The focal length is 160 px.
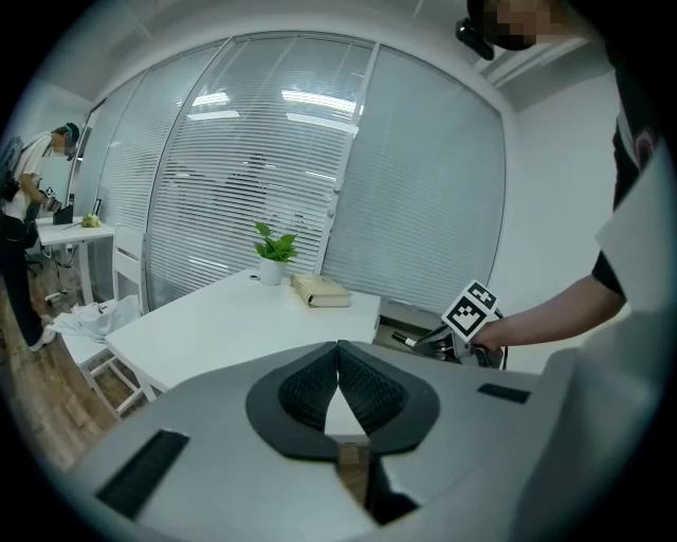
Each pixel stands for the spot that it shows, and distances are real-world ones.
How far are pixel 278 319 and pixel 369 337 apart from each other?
0.226 metres

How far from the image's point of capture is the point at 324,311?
0.463m

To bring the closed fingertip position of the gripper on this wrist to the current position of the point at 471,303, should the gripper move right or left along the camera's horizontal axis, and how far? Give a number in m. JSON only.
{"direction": "right", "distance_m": 0.205}

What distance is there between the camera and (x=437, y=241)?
29.52 inches

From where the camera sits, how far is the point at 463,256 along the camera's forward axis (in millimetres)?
780

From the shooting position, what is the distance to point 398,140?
0.644 metres

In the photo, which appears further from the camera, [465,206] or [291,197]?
[465,206]

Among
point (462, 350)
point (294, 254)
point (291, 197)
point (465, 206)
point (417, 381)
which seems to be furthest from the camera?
point (465, 206)

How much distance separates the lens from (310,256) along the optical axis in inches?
27.84

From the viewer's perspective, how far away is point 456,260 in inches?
30.70

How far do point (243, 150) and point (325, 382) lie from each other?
917 mm

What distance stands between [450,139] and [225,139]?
121.6 centimetres

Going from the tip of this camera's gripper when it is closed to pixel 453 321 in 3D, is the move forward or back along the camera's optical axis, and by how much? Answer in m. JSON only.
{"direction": "forward", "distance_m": 0.118}

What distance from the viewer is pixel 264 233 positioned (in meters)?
0.519

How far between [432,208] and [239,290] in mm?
910

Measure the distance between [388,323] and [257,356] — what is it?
343mm

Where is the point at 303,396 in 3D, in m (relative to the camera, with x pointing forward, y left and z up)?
(0.067, 0.017, -0.065)

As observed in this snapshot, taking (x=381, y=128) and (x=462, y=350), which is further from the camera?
(x=381, y=128)

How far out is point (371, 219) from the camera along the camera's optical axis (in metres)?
0.704

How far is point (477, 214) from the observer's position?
74.5 cm

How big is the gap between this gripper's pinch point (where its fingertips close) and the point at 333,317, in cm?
34.6

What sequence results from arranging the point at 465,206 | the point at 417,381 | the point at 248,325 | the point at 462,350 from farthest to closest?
the point at 465,206, the point at 248,325, the point at 462,350, the point at 417,381

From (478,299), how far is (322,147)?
0.789 meters

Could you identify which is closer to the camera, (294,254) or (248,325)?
(248,325)

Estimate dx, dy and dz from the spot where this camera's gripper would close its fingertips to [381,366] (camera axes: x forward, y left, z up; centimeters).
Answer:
(-3.8, -1.4, 0.3)

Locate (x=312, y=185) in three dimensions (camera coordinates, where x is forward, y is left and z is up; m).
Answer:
(0.654, 0.109, 0.365)

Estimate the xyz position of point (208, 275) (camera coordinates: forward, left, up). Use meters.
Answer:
(0.680, 0.650, -0.037)
